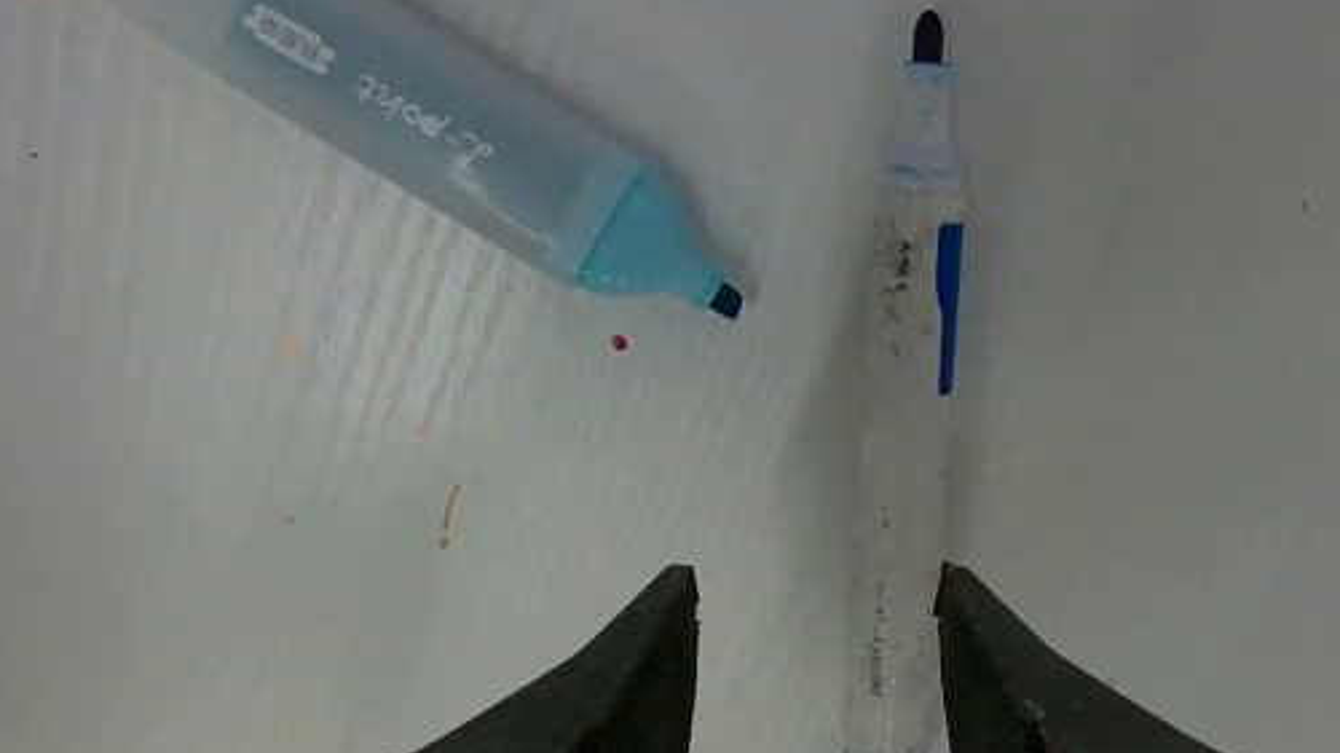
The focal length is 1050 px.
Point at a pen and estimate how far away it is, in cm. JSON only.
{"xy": [893, 711], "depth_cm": 19.3}
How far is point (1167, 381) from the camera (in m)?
0.186
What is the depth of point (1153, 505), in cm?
19.4
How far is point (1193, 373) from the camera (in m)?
0.186
